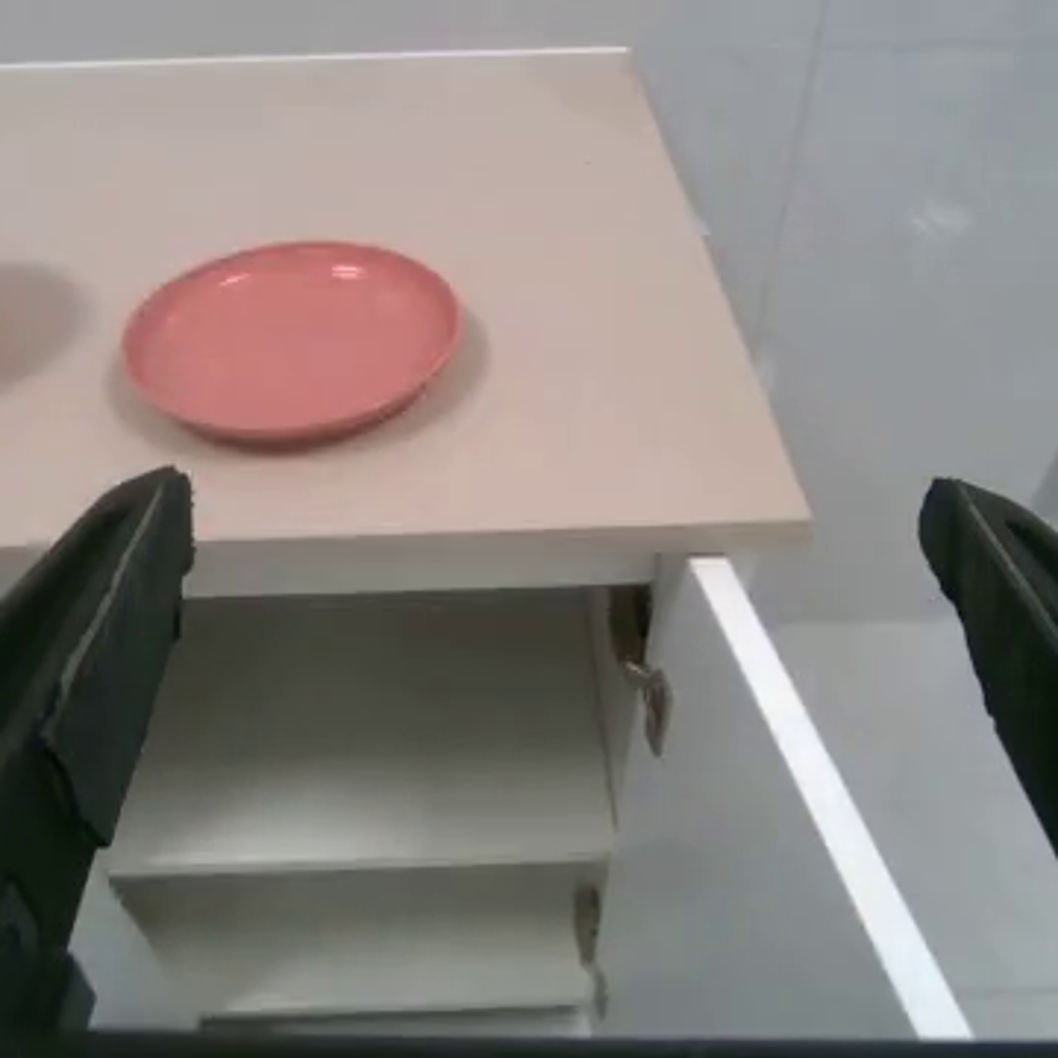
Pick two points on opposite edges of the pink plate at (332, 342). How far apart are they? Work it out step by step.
Actual span ≈ 16.8 cm
Edge pixels: (124, 342), (456, 342)
Span in pixels = 456 − 124 = 332 px
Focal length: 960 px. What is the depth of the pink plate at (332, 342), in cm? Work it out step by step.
Distance from the camera = focal length × actual span ÷ span in pixels = 960 × 16.8 ÷ 332 = 48.6 cm
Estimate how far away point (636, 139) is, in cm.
71.9
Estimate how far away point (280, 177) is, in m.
0.666
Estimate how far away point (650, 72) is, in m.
0.852
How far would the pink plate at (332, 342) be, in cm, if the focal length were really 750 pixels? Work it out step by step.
Distance from the camera = focal length × actual span ÷ span in pixels = 750 × 16.8 ÷ 332 = 38.0 cm
